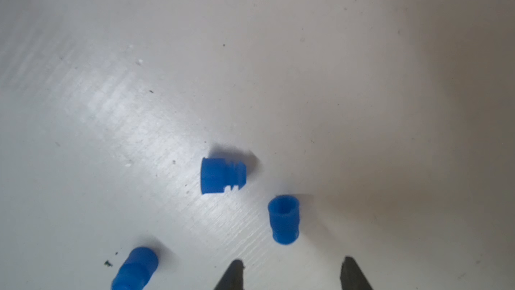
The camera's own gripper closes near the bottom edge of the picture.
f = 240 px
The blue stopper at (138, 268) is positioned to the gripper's left.
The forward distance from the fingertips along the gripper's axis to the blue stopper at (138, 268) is 1.8 cm.
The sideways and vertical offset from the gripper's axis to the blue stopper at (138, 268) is 7.5 cm to the left and 2.1 cm down.
